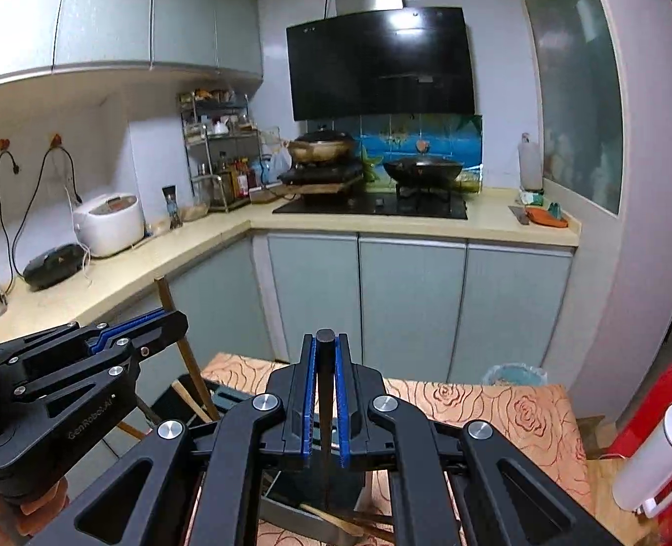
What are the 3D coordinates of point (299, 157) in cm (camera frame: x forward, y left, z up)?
(117.7, 14.7, 47.1)

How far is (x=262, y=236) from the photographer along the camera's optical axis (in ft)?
3.84

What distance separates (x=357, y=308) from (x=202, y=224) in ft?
2.33

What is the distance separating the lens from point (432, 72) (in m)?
1.05

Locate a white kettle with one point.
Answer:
[659,460]

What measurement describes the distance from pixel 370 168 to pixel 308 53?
66.5 centimetres

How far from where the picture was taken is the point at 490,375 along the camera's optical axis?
980mm

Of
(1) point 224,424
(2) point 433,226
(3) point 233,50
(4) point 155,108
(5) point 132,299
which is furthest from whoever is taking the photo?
(3) point 233,50

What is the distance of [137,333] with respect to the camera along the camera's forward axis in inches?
5.35

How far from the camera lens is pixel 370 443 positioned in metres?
0.07

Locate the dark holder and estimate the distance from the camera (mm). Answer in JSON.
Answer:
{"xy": [308, 515], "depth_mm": 189}

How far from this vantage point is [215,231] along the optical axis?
3.367 ft

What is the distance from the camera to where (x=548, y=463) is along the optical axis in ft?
0.91

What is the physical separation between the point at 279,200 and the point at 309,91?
0.56 metres

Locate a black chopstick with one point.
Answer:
(326,371)

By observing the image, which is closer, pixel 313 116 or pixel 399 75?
pixel 399 75

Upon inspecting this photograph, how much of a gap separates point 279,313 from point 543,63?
5.409 ft

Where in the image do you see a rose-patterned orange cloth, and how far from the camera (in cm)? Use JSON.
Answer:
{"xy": [501, 416], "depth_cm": 37.5}

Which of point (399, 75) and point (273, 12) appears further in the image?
point (273, 12)

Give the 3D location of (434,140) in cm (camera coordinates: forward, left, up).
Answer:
(128.6, -46.9, 61.9)

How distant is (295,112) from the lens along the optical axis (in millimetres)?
1335
